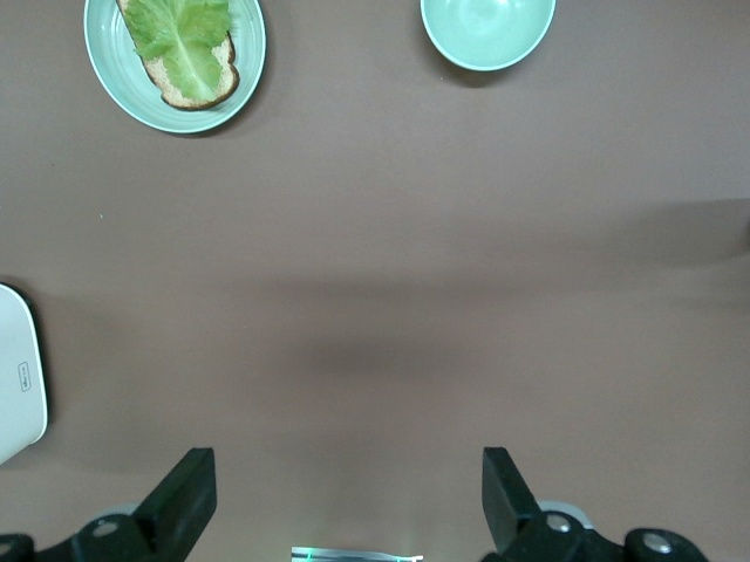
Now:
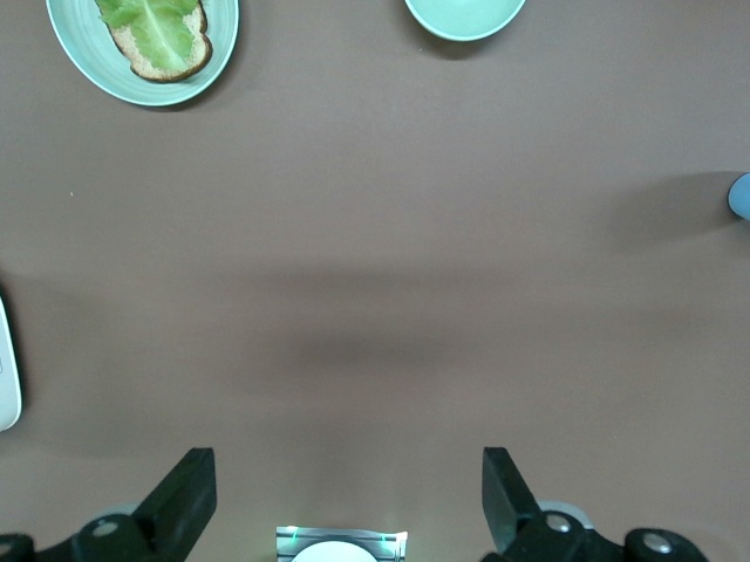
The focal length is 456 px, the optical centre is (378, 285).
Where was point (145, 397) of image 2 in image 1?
[166, 414]
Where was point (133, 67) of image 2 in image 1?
[163, 96]
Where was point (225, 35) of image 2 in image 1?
[252, 65]
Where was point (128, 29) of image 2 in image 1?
[160, 61]
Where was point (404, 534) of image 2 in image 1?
[420, 557]
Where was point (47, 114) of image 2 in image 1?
[81, 140]
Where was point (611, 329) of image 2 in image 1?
[631, 354]
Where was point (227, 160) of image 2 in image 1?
[251, 185]
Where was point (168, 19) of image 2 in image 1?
[198, 51]
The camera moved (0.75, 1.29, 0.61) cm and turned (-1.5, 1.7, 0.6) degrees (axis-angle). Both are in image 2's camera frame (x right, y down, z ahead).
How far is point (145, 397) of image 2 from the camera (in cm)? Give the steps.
Match in image 1: (166, 414)
Lens distortion: small
Corrected for the turn = (166, 414) rotated by (1.5, -1.7, -0.6) degrees = (152, 405)
Parallax in y = 405 - 397 = 8 px, too small to triangulate
Depth by eye ~ 61.6 cm
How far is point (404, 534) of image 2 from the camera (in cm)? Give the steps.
Match in image 1: (420, 557)
Lens distortion: small
Corrected for the turn = (420, 557) rotated by (1.5, -1.7, -0.6) degrees = (409, 540)
Parallax in y = 540 - 534 = 6 px, too small to triangulate
Depth by eye ~ 67.7 cm
